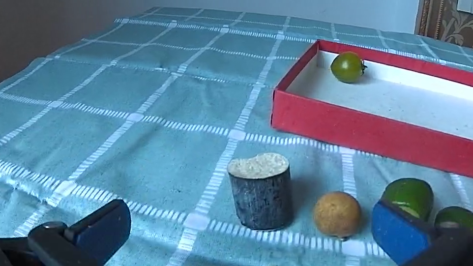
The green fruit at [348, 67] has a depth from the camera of 401 mm.
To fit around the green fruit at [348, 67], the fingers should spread 36 mm.
